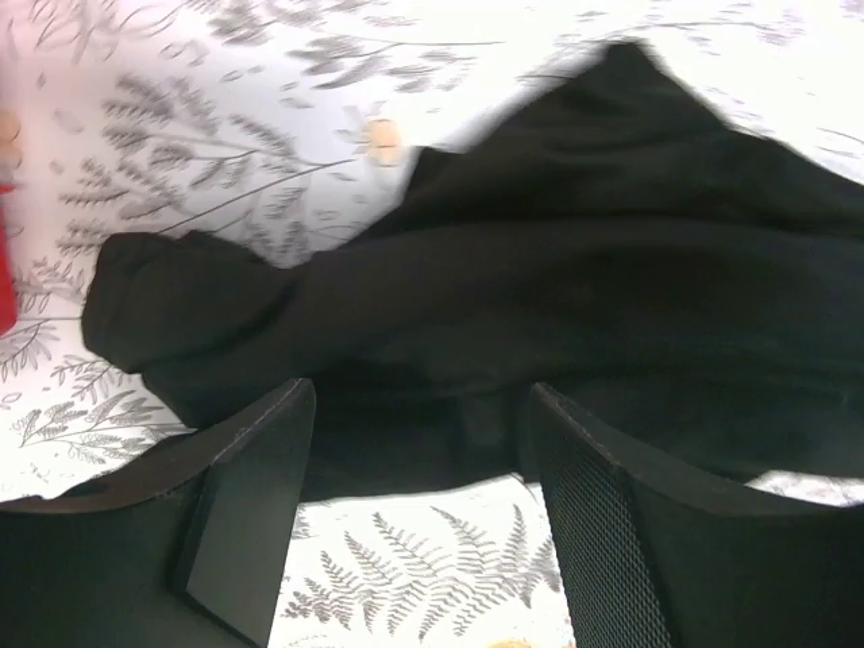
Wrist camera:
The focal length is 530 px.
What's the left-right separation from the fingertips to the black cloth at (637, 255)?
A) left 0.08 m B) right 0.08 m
B) right 0.08 m
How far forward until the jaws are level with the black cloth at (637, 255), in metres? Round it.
0.05 m
